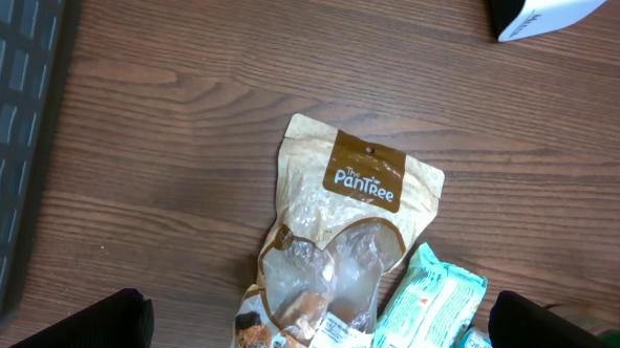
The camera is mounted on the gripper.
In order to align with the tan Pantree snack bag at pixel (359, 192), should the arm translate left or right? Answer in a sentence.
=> Relative to the gripper, the tan Pantree snack bag is on the right.
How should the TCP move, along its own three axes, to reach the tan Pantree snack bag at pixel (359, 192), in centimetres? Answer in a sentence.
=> Measured from the fingertips in the tool frame, the tan Pantree snack bag at pixel (359, 192) lies 4.1 cm right, 5.5 cm down and 18.5 cm forward.
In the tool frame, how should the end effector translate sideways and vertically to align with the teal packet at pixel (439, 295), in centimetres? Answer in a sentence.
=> The in-plane displacement from the gripper axis to the teal packet at pixel (439, 295) amounts to 11.3 cm right and 14.3 cm down.
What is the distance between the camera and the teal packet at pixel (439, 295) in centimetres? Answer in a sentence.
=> From where the picture was taken, the teal packet at pixel (439, 295) is about 30.0 cm away.
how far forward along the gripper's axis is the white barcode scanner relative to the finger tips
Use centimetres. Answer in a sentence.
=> Counting only the direction the gripper points, the white barcode scanner is ahead of the jaw tips by 25.2 cm.
